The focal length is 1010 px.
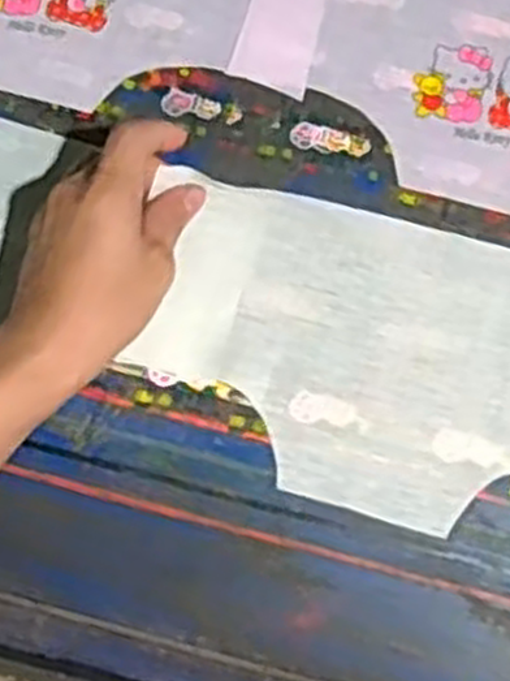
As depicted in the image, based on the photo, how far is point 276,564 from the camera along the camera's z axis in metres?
0.509

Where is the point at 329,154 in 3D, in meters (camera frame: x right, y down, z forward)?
(0.043, -0.107, 0.567)

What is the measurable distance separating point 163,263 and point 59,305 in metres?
0.058

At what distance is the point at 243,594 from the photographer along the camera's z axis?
0.507m

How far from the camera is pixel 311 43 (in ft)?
1.912

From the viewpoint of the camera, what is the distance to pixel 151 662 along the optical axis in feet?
1.850

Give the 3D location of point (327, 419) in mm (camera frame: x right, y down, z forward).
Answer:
(38, 40, 526)

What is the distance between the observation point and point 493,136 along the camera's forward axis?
567 millimetres

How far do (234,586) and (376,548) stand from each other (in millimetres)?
73

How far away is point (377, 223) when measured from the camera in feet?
1.758

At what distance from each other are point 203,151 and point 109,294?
0.126 meters

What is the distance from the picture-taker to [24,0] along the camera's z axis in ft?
1.931

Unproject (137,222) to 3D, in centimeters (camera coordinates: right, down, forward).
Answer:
(-5.7, -5.8, 48.6)

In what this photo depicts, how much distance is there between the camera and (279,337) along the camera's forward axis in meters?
0.534

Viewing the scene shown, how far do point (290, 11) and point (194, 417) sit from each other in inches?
9.85

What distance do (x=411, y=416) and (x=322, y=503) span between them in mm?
65

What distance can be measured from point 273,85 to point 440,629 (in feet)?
1.010

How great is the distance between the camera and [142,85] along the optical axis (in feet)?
1.886
